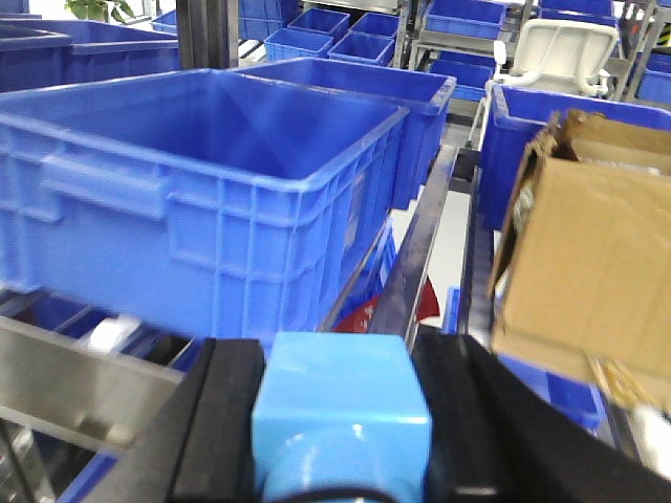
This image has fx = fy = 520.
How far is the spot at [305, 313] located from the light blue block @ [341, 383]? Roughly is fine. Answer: 36 cm
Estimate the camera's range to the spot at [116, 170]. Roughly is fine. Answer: 39 cm
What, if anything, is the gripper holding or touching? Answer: A light blue, block-like object
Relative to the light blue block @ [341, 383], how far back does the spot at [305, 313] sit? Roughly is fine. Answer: 35 cm
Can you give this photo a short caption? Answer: Gripper's view of blue bins and a cardboard box
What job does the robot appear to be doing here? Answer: It seems to be moving an item among storage bins and boxes.
